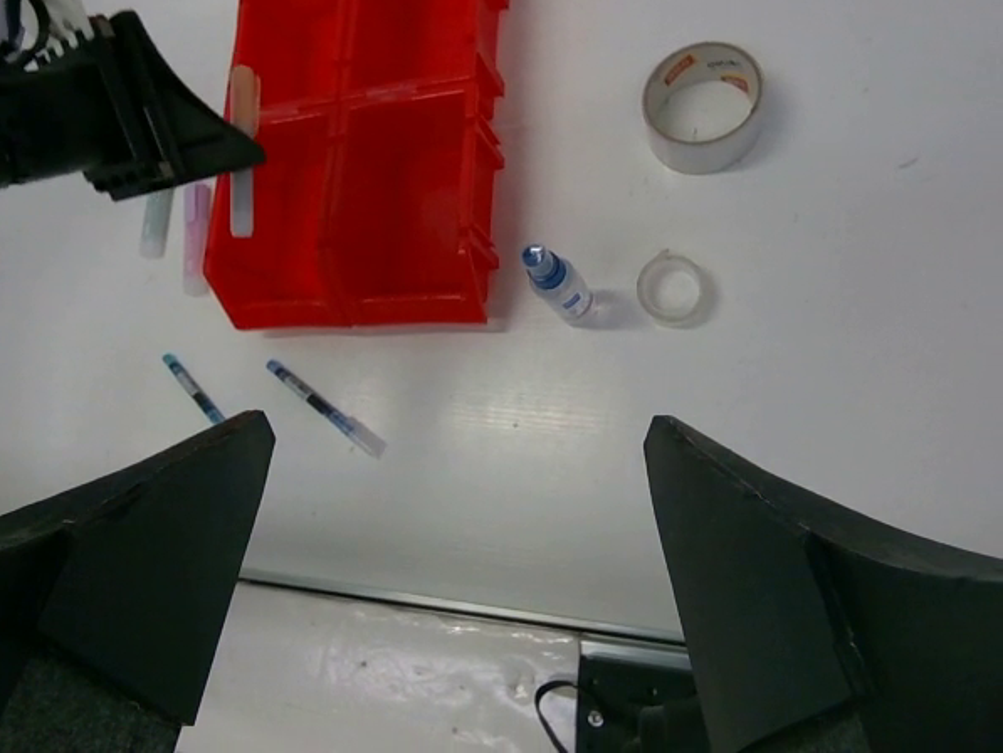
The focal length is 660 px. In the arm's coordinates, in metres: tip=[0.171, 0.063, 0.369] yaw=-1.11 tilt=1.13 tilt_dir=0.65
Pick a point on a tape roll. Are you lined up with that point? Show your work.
Tape roll: pixel (703, 63)
Spot straight below the gripper: (652, 474)
Gap right in the image ≈ 0.056 m
Gap up in the image ≈ 0.300 m
Image right, in the arm's axes = (cos(yaw), sin(yaw)) = (cos(-1.11), sin(-1.11)) = (0.445, -0.896)
Image up, in the arm's axes = (-sin(yaw), cos(yaw)) = (0.896, 0.445)
Move = gap right × image right + gap up × image up = 0.056 × (0.445, -0.896) + 0.300 × (0.896, 0.445) = (0.294, 0.083) m
Goal = tip + move = (0.171, 0.063) + (0.294, 0.083) = (0.465, 0.146) m
Distance to move = √(0.294² + 0.083²) = 0.305 m
Lined up (within 0.02 m)? 0.305 ≥ 0.02, so no
